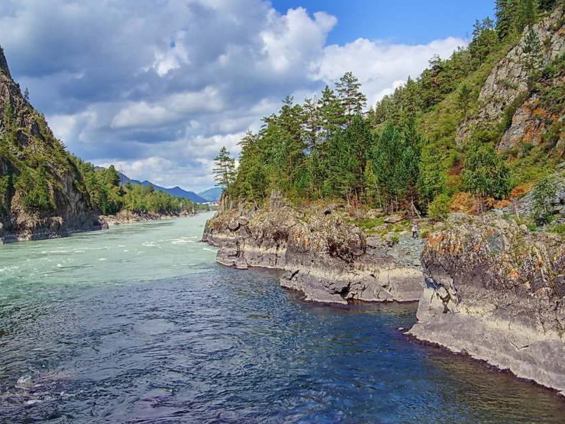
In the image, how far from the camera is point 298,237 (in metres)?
32.0

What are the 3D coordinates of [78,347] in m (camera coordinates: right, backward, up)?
(-9.82, -19.63, -6.53)

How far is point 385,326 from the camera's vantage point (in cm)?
2119

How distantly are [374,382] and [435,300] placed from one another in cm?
672

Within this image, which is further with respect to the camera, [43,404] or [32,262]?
[32,262]

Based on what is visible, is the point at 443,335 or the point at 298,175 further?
the point at 298,175

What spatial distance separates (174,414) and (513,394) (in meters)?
11.1

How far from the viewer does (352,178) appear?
59.3m

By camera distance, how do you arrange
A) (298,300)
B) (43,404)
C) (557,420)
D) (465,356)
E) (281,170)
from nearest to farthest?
1. (557,420)
2. (43,404)
3. (465,356)
4. (298,300)
5. (281,170)

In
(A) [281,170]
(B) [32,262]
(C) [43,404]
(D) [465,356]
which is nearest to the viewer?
(C) [43,404]

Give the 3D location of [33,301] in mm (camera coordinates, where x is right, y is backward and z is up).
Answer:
(-18174, -29765, -6524)

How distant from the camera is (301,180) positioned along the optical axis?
224 ft

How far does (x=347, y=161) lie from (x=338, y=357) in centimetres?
4559

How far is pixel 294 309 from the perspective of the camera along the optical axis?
25759 mm

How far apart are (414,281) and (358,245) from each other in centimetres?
505

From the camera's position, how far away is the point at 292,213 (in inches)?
1918

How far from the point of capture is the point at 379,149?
56.7 metres

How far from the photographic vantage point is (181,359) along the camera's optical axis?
705 inches

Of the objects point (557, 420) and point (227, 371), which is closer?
point (557, 420)

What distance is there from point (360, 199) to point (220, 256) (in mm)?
25574

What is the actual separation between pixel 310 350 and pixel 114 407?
8.37m

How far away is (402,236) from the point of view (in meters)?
42.0

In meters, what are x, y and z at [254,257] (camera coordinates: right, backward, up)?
(-3.12, -45.68, -5.09)
